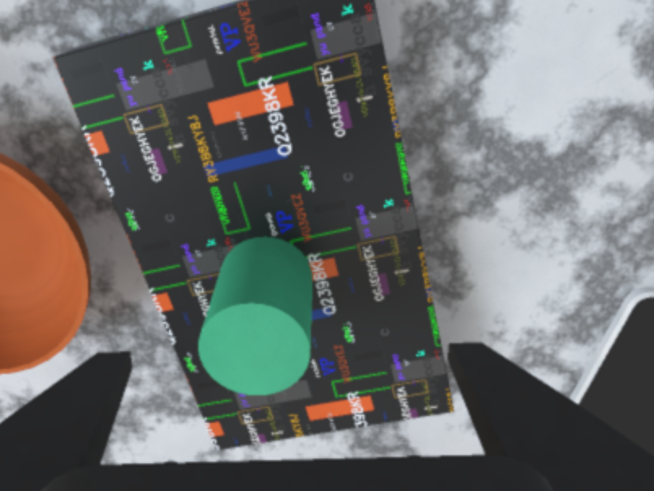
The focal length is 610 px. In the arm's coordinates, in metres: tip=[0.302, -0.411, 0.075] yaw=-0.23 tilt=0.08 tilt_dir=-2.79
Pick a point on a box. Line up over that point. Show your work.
Box: at (282, 166)
Where the gripper would land: (306, 157)
Error right in the picture ≈ -0.010 m
Error up in the picture ≈ -0.003 m
Picture right, in the arm's axes = (cos(yaw), sin(yaw)) = (cos(-0.23), sin(-0.23)) = (0.974, -0.228)
Picture up, in the arm's axes = (-sin(yaw), cos(yaw)) = (0.228, 0.974)
Move = error right × picture right + error up × picture up = -0.010 × (0.974, -0.228) + (-0.003) × (0.228, 0.974) = (-0.010, -0.001) m
Target = tip + move = (0.302, -0.411) + (-0.010, -0.001) = (0.292, -0.412) m
Length of the move = √((-0.010)² + (-0.001)²) = 0.010 m
Lined up to begin with (within 0.02 m)? 0.010 < 0.02, so yes
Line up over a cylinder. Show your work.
Cylinder: at (259, 319)
Where the gripper would land: (306, 157)
Error right in the picture ≈ -0.017 m
Error up in the picture ≈ -0.045 m
Picture right, in the arm's axes = (cos(yaw), sin(yaw)) = (cos(-0.23), sin(-0.23)) = (0.974, -0.228)
Picture up, in the arm's axes = (-sin(yaw), cos(yaw)) = (0.228, 0.974)
Move = error right × picture right + error up × picture up = -0.017 × (0.974, -0.228) + (-0.045) × (0.228, 0.974) = (-0.027, -0.040) m
Target = tip + move = (0.302, -0.411) + (-0.027, -0.040) = (0.275, -0.451) m
Length of the move = √((-0.027)² + (-0.040)²) = 0.048 m
Lined up to begin with (within 0.02 m)? 0.048 ≥ 0.02, so no
